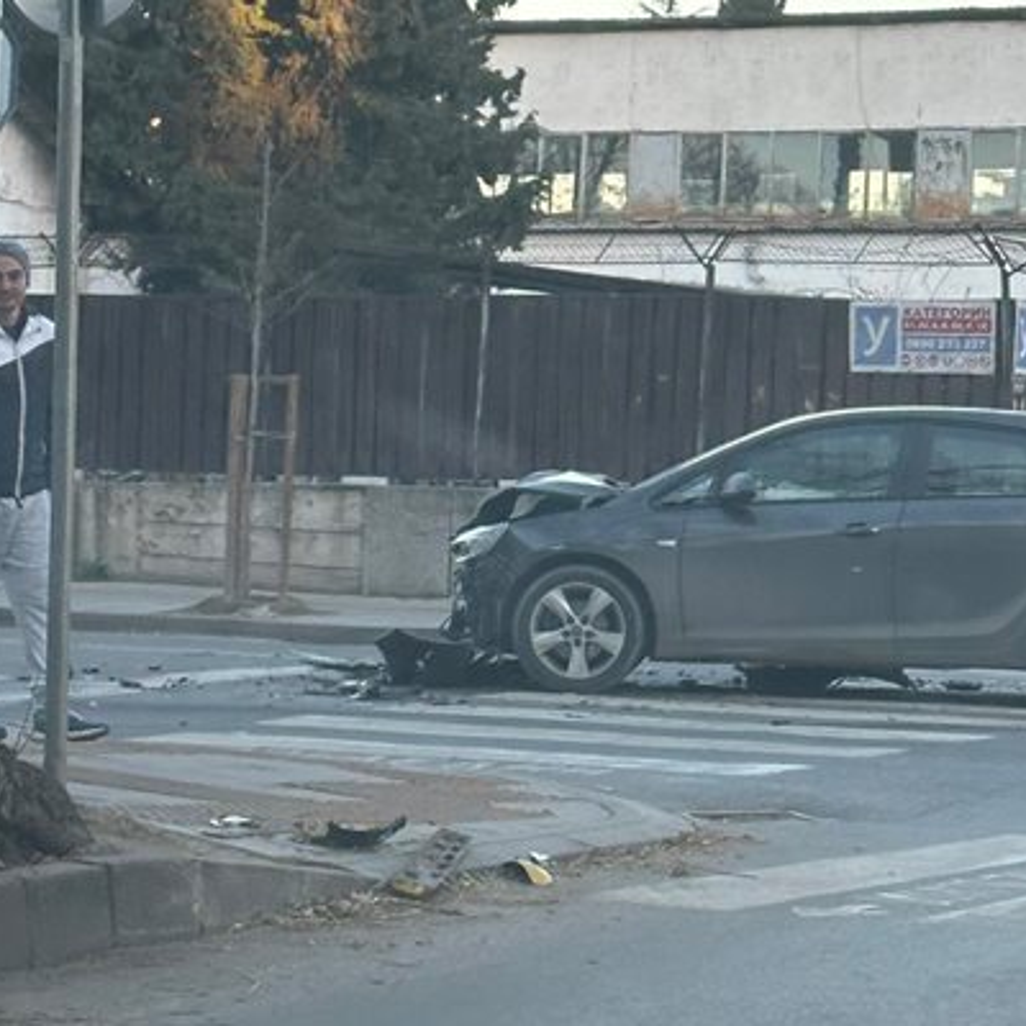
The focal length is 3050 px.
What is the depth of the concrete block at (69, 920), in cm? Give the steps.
Edge pixels: (65, 863), (65, 961)
Actual size: about 26.3 cm
Apparent size = 961 - 863 = 98 px
Depth = focal length * actual size / apparent size = 3050 * 26.3 / 98 = 818.5 cm
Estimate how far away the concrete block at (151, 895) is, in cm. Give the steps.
Edge pixels: (108, 900), (198, 900)
Actual size: about 25.0 cm
Apparent size = 198 - 108 = 90 px
Depth = focal length * actual size / apparent size = 3050 * 25.0 / 90 = 847.2 cm
